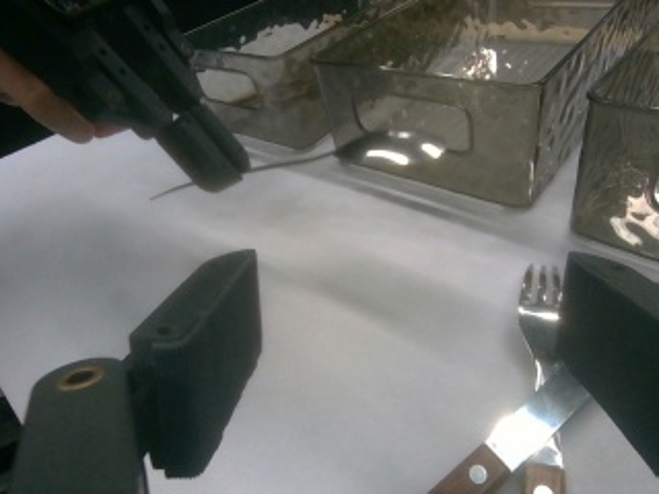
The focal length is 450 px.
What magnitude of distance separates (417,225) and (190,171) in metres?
0.13

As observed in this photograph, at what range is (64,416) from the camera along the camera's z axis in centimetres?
5.7

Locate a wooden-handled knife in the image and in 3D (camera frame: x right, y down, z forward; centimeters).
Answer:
(534, 416), at (7.4, 6.2, 15.6)

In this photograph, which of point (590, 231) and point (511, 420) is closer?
point (511, 420)

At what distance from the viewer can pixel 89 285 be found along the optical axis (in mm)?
296

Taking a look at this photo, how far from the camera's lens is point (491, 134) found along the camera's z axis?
22.9 cm

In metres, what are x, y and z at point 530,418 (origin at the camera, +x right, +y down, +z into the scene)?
(0.073, 0.062, 0.156)

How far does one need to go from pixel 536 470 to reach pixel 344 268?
139 millimetres

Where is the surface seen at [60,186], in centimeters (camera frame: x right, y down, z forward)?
(-23.3, -5.3, 41.0)

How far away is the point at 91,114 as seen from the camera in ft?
0.66

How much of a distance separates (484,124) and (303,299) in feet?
0.44

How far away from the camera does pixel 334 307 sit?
9.15 inches

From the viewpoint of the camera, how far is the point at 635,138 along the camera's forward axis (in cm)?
17.2

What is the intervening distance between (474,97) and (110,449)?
8.62 inches

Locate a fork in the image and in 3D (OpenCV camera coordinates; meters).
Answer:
(542, 299), at (0.094, 0.023, 0.190)

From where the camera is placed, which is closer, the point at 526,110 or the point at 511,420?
the point at 511,420

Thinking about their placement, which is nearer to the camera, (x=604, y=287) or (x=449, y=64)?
(x=604, y=287)

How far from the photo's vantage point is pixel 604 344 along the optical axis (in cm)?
8.2

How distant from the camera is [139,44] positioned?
21.6 cm

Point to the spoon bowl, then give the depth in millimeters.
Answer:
(386, 149), 293 millimeters
